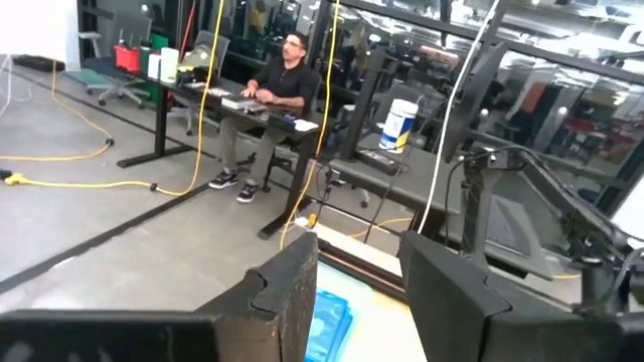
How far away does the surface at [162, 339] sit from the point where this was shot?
About 3.7 cm.

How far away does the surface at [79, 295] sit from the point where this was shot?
About 150.4 cm.

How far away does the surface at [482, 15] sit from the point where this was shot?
About 302.9 cm.

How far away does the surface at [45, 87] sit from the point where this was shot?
About 353.5 cm.

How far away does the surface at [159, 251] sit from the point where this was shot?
About 188.4 cm.

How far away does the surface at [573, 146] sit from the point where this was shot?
About 308.3 cm.

